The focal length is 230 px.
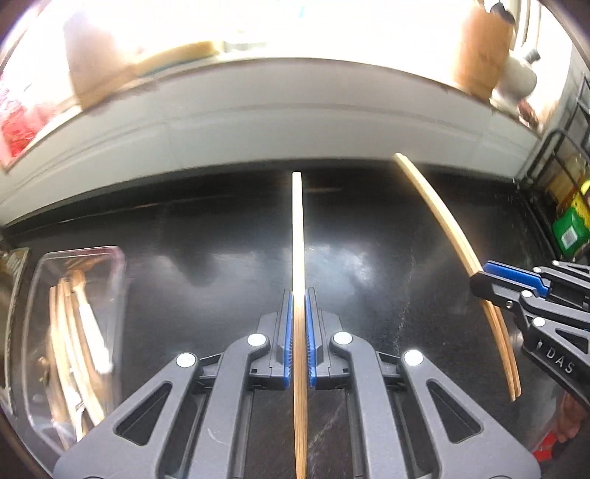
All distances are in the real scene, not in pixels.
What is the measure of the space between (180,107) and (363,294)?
0.29 metres

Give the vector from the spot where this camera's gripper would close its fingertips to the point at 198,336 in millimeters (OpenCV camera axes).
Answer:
(-95, 60, 61)

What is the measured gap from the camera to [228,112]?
216 millimetres

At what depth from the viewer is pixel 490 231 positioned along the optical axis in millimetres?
282

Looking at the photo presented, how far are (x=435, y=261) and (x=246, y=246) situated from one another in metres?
0.23

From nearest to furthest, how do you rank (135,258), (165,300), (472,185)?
(165,300) < (135,258) < (472,185)

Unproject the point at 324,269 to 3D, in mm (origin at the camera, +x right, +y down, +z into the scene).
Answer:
(31, 33, 239)

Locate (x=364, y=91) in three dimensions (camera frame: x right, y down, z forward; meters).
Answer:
(0.078, -0.166, 0.207)

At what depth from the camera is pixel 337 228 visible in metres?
0.27

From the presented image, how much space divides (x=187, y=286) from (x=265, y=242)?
101 millimetres

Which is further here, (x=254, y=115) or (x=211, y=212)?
(x=211, y=212)

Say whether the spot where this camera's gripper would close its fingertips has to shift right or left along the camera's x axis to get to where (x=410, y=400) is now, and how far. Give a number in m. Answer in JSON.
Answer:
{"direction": "right", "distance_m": 0.033}

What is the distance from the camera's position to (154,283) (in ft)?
0.72

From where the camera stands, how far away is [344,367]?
2.59 inches

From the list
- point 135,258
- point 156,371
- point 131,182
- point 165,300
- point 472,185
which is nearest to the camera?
point 156,371

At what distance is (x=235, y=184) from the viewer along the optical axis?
286 millimetres

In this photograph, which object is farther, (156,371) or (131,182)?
(131,182)

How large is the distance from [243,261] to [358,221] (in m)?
0.15

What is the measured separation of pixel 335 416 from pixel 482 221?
370 mm

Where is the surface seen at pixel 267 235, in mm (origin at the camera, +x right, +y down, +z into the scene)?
(-32, -4, 261)

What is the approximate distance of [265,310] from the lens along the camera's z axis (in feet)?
0.70

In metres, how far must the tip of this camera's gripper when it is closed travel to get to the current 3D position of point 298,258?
0.03

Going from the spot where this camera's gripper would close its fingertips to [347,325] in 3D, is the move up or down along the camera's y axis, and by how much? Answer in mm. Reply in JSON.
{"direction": "down", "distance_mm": 49}

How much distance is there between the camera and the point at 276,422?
0.15 meters

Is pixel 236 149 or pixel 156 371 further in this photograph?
pixel 236 149

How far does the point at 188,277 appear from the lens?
0.745 ft

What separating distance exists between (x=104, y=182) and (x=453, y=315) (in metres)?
0.52
